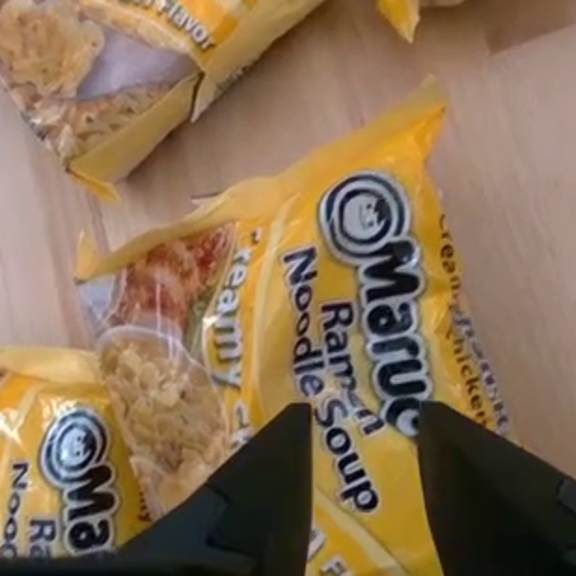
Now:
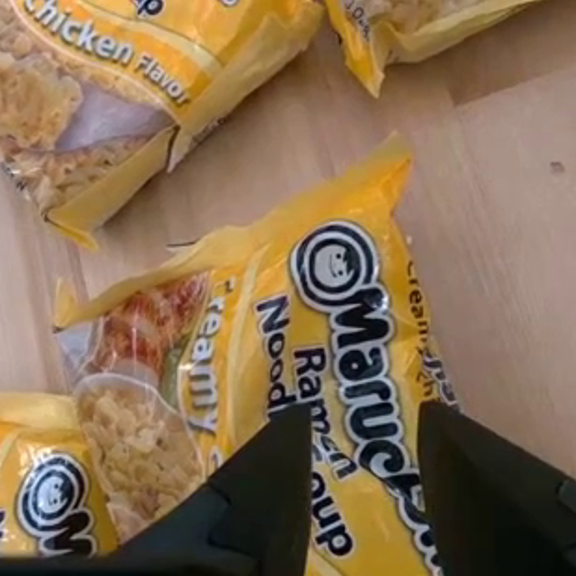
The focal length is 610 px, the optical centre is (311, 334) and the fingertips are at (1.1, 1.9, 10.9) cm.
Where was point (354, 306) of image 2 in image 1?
[383, 259]
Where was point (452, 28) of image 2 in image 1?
out of view
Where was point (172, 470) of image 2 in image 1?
[196, 424]
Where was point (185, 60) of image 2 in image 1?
[210, 3]
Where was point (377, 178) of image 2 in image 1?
[410, 125]
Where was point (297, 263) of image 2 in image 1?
[326, 214]
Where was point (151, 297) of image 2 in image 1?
[175, 249]
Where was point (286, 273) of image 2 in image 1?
[314, 224]
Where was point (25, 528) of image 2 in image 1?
[48, 480]
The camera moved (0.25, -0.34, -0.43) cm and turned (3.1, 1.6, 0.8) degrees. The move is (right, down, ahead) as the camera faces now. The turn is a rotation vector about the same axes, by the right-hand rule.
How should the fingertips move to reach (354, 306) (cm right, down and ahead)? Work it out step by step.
In image 1: (383, 259)
Lens distortion: small
Without the rotation = (383, 259) rotated by (-3.1, -1.6, -0.8) degrees = (365, 292)
Parallax in y = 292 - 306 = -14 px
Pixels from centre = 292 - 334 = -42 px
Depth = (focal length * move down - pixels from centre * move ahead) / parallax = (610 * (-0.34) - (-42) * (-0.43)) / (-14) = (-207.4 - 18.06) / (-14) = -225.46 / (-14) = 16.1 cm
Right of the camera = (x - centre x) * depth / focal length = (354 - 311) * 16.1 / 610 = 1.1 cm
Down from the camera = (y - centre y) * depth / focal length = (306 - 334) * 16.1 / 610 = -0.7 cm
Offset = (right, down, depth) - fingertips = (1.1, -0.7, 16.1) - (1.1, 1.9, 10.9) = (0.0, -2.6, 5.2) cm
Between the fingers? no
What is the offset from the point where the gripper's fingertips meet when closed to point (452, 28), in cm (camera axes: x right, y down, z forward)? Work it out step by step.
In image 1: out of view, so can't triangulate
Depth: about 17.5 cm
Right of the camera = (x - centre x) * depth / focal length = (452 - 311) * 17.5 / 610 = 4.0 cm
Down from the camera = (y - centre y) * depth / focal length = (28 - 334) * 17.5 / 610 = -8.8 cm
Offset = (right, down, depth) - fingertips = (4.0, -8.8, 17.5) - (1.1, 1.9, 10.9) = (2.9, -10.7, 6.6) cm
Between the fingers? no
